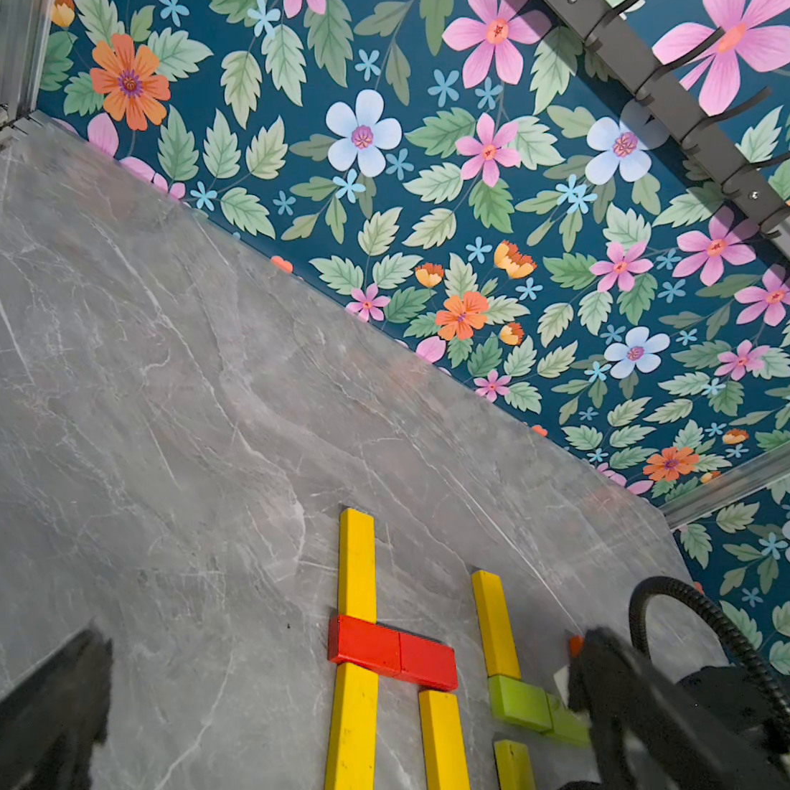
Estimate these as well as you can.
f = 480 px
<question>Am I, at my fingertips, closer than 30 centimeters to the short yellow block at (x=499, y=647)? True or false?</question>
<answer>False.</answer>
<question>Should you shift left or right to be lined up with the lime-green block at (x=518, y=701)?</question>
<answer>right</answer>
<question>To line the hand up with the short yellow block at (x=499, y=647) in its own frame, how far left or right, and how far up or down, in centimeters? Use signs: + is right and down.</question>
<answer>(13, 32)</answer>
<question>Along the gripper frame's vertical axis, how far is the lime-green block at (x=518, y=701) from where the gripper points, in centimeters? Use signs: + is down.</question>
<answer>34</answer>
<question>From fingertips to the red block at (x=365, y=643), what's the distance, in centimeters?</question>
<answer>31</answer>
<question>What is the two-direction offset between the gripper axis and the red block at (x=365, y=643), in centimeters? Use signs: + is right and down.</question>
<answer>(1, 25)</answer>
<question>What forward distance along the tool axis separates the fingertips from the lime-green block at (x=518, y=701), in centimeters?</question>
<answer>20</answer>
